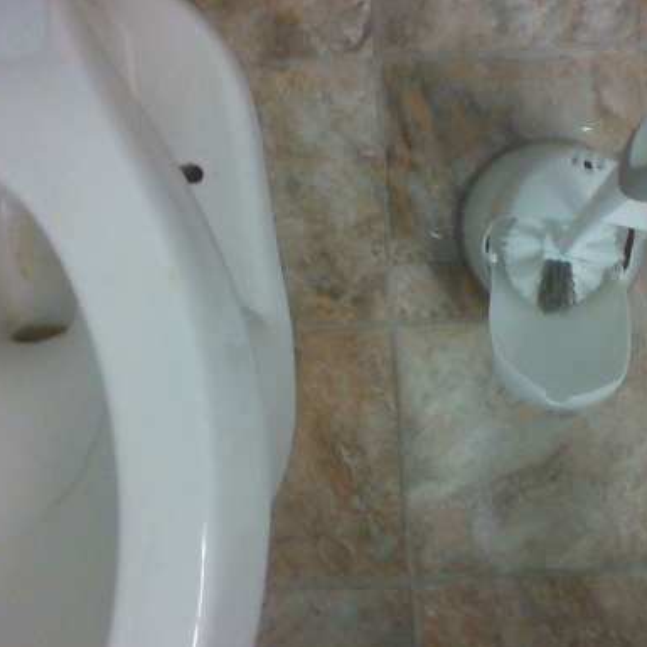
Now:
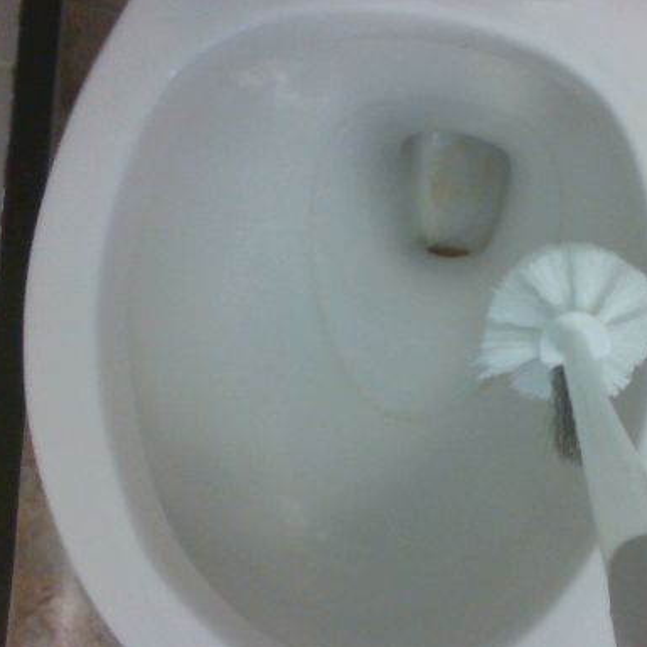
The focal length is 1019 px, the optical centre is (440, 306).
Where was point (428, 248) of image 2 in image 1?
[14, 334]
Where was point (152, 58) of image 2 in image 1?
out of view
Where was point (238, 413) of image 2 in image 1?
out of view
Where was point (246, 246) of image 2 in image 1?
out of view
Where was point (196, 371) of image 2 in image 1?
out of view
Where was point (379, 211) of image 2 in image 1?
out of view
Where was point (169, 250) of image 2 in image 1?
out of view
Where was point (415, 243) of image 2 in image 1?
out of view
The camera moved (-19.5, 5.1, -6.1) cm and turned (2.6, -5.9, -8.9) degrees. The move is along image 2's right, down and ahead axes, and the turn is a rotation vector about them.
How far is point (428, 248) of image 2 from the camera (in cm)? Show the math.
In image 1: (14, 334)
Lens distortion: small
With the camera's turn undone = (14, 334) rotated by (-2.6, 5.9, 8.9) degrees = (129, 322)
Shift in x = 129 - 428 = -299 px
Pixels from centre = 129 - 440 = -311 px
Depth = (focal length * move right - pixels from centre * move ahead) / shift = (1019 * (-19.5) - (-311) * (-6.1)) / (-299) = (-19870.5 - 1897.1) / (-299) = -21767.6 / (-299) = 72.8 cm
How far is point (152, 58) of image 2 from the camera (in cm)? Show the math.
In image 1: out of view, so can't triangulate
Depth: about 48.0 cm
